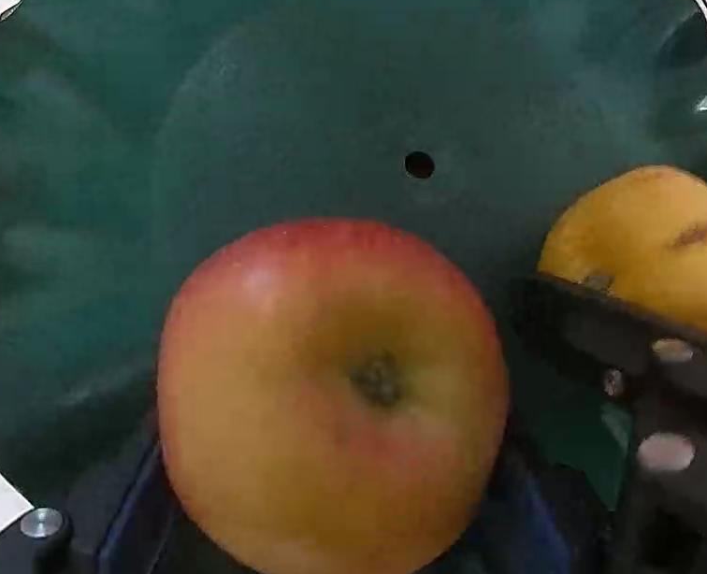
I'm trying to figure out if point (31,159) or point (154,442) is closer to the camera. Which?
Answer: Point (154,442)
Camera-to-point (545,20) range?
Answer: ~6.4 in
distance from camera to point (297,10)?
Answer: ~5.9 in
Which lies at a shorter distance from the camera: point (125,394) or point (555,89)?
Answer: Point (125,394)
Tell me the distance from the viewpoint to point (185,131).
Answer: ~5.5 in
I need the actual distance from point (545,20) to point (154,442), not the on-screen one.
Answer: ~6.4 in
